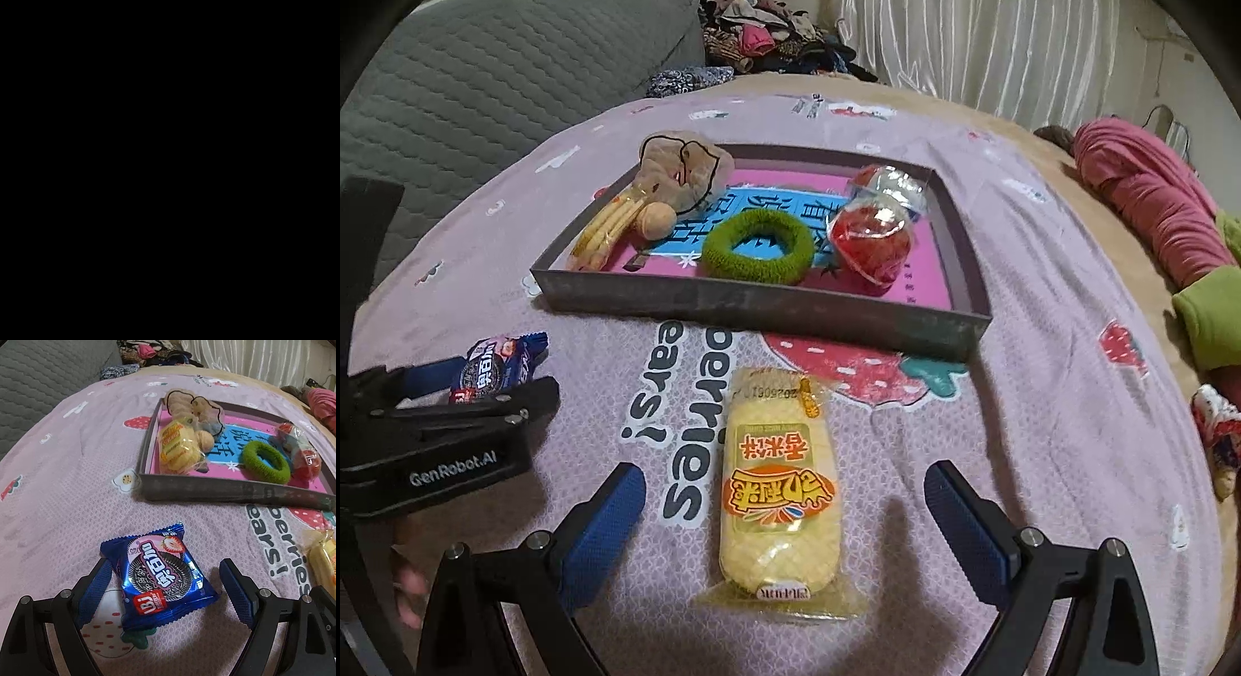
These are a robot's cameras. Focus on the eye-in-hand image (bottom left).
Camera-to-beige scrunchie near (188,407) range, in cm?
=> 21.5cm
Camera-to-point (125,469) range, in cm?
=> 18.8cm
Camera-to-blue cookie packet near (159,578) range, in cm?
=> 9.7cm
